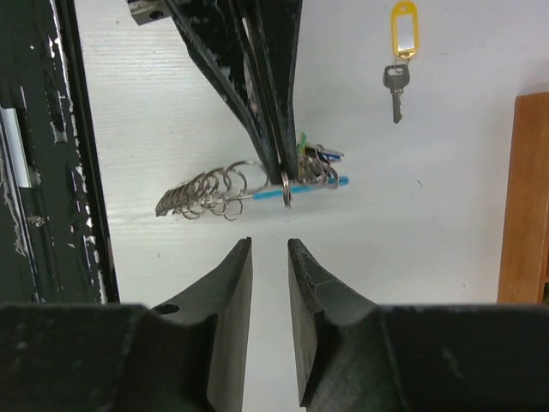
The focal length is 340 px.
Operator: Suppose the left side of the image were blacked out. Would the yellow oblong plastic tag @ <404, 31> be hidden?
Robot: no
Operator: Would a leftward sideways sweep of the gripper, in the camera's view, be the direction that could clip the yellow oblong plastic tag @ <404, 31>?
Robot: no
